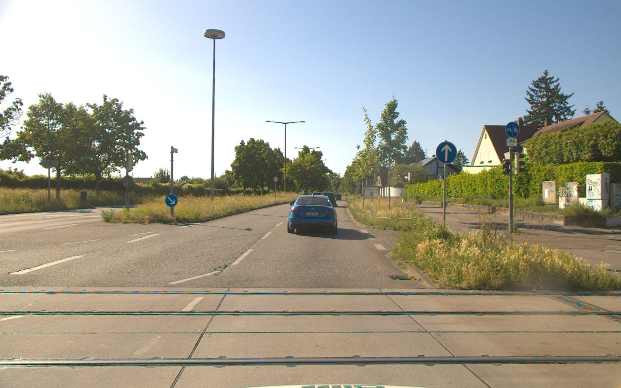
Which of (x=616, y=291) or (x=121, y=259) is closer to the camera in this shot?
(x=616, y=291)

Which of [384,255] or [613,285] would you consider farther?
[384,255]

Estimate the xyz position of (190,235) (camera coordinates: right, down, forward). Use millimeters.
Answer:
(-4364, 1501, 18266)

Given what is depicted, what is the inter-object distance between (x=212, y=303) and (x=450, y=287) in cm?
414

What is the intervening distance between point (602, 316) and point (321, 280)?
14.8 feet

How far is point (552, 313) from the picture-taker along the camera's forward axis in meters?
7.16

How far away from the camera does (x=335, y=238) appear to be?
18068 millimetres

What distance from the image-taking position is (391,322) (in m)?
6.55

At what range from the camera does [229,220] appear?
90.6 feet

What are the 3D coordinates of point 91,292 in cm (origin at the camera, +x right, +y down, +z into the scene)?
(-361, 155, 840)

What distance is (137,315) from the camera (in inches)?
262

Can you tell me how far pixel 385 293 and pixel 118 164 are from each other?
61201 millimetres

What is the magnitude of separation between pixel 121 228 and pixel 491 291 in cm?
1609

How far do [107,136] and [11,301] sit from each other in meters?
58.9

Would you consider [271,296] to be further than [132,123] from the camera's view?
No

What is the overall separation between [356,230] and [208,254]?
9921 millimetres

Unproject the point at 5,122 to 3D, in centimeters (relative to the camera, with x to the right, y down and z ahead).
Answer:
(-2835, -599, 4776)

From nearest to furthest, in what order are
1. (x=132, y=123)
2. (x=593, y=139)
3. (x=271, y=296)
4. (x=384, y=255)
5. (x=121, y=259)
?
(x=271, y=296) < (x=121, y=259) < (x=384, y=255) < (x=593, y=139) < (x=132, y=123)

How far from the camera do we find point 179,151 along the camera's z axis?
25639 mm

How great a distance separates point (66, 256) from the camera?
488 inches

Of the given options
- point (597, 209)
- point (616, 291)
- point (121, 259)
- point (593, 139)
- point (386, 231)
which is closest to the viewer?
point (616, 291)

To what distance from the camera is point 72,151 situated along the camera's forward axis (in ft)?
175

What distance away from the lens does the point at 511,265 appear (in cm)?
942
